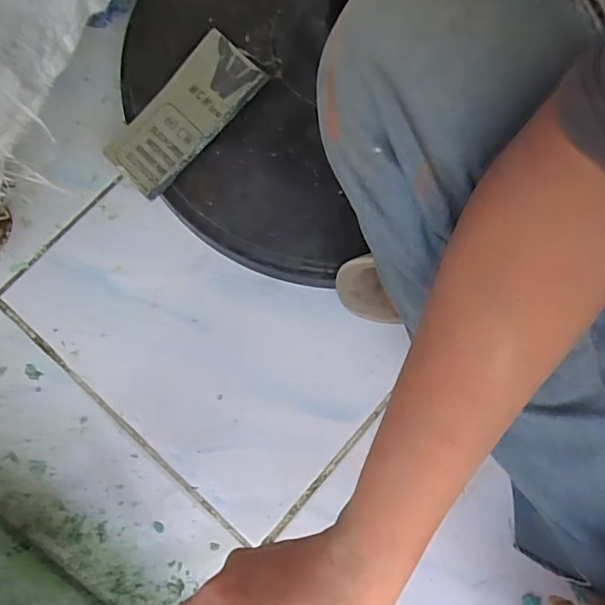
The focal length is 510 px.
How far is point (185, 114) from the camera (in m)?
0.41
